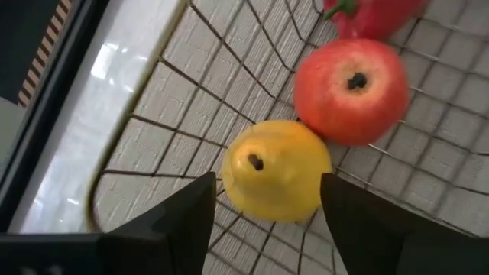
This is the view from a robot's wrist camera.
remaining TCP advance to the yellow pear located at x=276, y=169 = 2cm
